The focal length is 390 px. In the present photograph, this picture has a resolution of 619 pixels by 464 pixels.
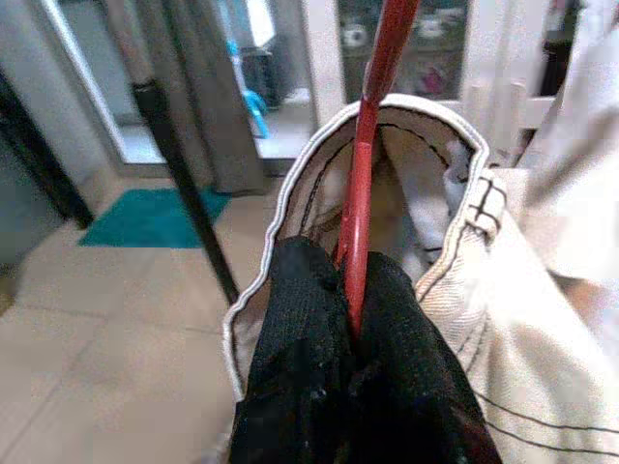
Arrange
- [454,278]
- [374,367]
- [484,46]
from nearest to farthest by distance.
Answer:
[374,367] < [454,278] < [484,46]

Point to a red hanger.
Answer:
[367, 164]

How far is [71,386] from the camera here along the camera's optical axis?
95.7 cm

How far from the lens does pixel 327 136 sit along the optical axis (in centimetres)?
11.0

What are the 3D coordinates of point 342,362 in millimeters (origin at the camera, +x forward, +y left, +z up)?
(62, -5, -22)

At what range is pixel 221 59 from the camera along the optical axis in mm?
1108

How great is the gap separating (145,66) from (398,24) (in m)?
0.338

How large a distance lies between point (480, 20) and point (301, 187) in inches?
28.36

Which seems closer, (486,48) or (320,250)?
(320,250)

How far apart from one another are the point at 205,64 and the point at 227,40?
0.104m

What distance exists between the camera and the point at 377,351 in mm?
61

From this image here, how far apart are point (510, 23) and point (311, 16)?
0.351 m

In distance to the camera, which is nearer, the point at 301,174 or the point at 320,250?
the point at 320,250

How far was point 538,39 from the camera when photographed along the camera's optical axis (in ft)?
2.209

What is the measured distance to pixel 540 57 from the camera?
2.294 ft

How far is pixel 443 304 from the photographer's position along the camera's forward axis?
4.30 inches

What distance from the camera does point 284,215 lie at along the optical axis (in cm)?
12.5

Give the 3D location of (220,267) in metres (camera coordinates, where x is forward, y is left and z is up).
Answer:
(0.502, 0.115, -0.051)
